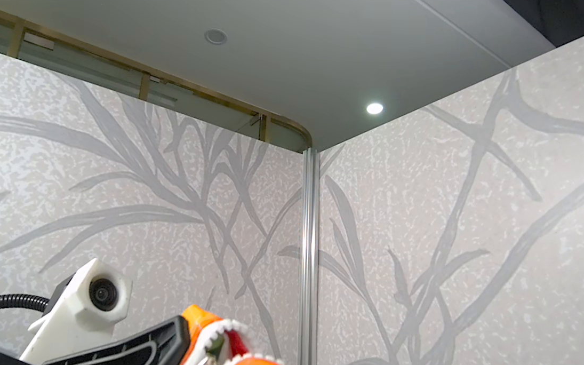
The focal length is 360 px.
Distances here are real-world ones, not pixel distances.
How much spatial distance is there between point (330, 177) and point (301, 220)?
126mm

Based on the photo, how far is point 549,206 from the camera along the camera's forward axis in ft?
1.790

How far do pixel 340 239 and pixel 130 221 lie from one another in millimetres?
462

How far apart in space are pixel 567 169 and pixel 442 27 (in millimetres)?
1849

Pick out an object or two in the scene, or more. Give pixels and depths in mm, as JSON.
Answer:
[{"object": "zipper", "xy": [215, 334], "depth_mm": 122}]

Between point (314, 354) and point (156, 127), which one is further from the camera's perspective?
point (314, 354)

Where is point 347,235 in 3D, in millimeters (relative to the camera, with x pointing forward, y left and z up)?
(836, -121, -114)

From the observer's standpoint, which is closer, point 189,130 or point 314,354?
point 189,130

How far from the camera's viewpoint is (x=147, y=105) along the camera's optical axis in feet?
2.413

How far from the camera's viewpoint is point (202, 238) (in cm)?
75.6

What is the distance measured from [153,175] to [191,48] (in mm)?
1801

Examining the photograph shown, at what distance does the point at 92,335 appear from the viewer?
20.1 cm

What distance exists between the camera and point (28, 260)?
0.561m

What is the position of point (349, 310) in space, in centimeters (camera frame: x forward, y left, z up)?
(79.0, -11.9, -26.0)

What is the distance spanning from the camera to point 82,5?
1948 mm

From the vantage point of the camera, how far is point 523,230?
1.854ft

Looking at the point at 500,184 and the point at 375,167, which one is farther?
the point at 375,167

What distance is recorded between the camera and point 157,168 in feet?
2.378
